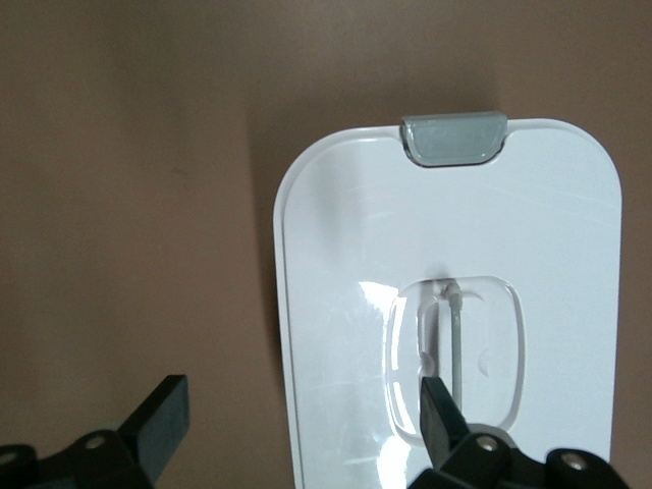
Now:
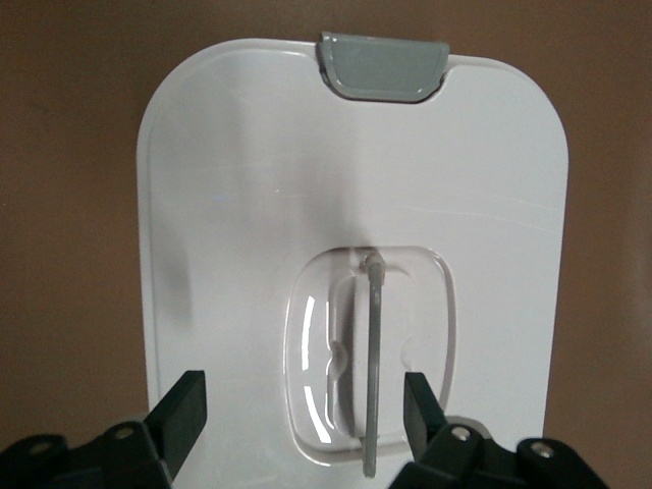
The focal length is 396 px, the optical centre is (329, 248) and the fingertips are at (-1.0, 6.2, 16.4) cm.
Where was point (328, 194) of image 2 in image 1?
[414, 241]
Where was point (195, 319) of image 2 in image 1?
[319, 338]
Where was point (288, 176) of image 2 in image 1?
[383, 230]
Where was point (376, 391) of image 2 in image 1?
[460, 392]
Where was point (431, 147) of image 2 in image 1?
[496, 197]
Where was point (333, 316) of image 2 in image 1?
[422, 333]
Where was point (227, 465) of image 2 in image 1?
[345, 446]
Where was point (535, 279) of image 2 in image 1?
[595, 297]
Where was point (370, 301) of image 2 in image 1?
[451, 321]
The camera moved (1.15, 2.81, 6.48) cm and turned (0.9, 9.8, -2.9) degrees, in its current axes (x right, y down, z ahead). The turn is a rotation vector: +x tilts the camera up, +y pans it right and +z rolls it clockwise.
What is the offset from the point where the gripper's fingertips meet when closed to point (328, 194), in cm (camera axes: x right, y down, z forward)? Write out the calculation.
In image 1: (414, 241)
Lens distortion: small
Corrected for the turn = (414, 241) rotated by (-0.9, -9.8, 2.9) degrees = (345, 250)
Shift in y = 250 − 194 = 56 px
Pixels from centre = 250 − 248 = 2 px
Depth = (focal length × move down − pixels from centre × move ahead) / shift = (396 × 2.81 − 2 × 6.48) / 56 = (1112.76 − 12.96) / 56 = 1099.8 / 56 = 19.6 cm
Right of the camera = (x − centre x) × depth / focal length = (328 − 329) × 19.6 / 396 = 0.0 cm
Down from the camera = (y − centre y) × depth / focal length = (194 − 248) × 19.6 / 396 = -2.7 cm
Offset = (right, down, depth) − fingertips = (0.0, -2.7, 19.6) − (-1.0, 6.2, 16.4) = (1.0, -8.9, 3.2) cm
Would closing now pinch that exact spot? no
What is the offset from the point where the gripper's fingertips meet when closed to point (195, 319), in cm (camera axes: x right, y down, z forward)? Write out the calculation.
In image 1: (319, 338)
Lens distortion: small
Corrected for the turn = (319, 338) rotated by (-0.9, -9.8, 2.9) degrees = (245, 344)
Shift in x = 245 − 195 = 50 px
Pixels from centre = 245 − 329 = -84 px
Depth = (focal length × move right − pixels from centre × move ahead) / shift = (396 × 1.15 − (-84) × 6.48) / 50 = (455.4 − (-544.32)) / 50 = 999.72 / 50 = 20.0 cm
Right of the camera = (x − centre x) × depth / focal length = (195 − 329) × 20.0 / 396 = -6.8 cm
Down from the camera = (y − centre y) × depth / focal length = (319 − 248) × 20.0 / 396 = 3.6 cm
Offset = (right, down, depth) − fingertips = (-6.8, 3.6, 20.0) − (-1.0, 6.2, 16.4) = (-5.8, -2.6, 3.6) cm
Would closing now pinch that exact spot? no
